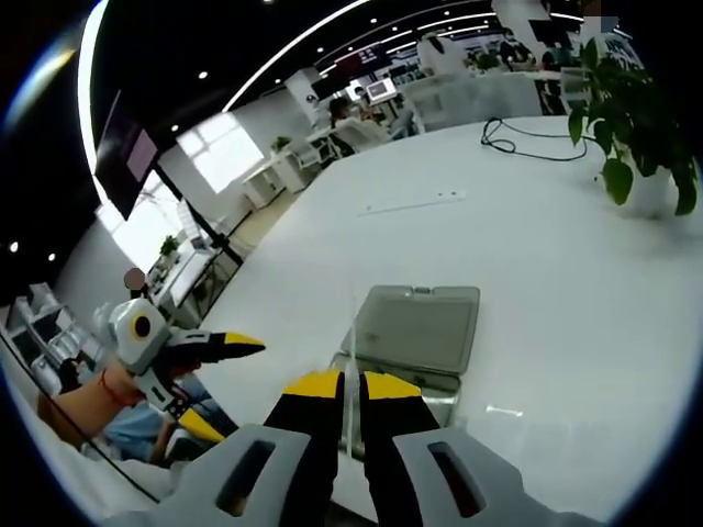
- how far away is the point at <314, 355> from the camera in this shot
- The depth is 14.1 inches.
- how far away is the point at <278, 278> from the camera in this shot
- The depth is 23.3 inches.
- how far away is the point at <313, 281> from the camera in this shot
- The depth is 19.8 inches.
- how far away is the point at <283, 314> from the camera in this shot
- The depth is 18.7 inches.
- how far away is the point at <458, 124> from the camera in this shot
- The depth is 32.5 inches.
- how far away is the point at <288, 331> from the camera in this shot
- The depth is 17.0 inches.
